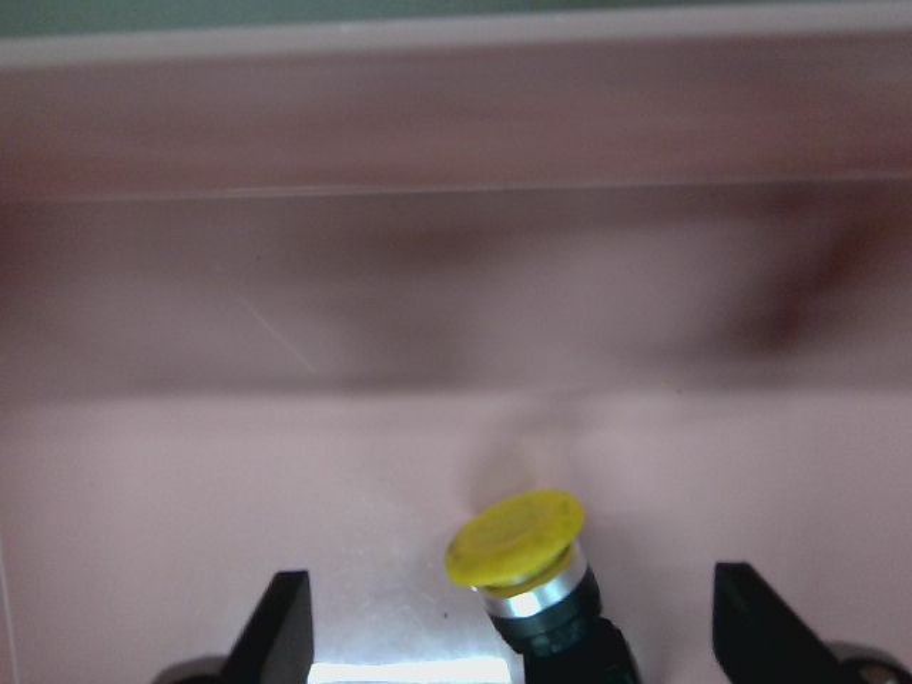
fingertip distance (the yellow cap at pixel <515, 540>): 1.0 cm.
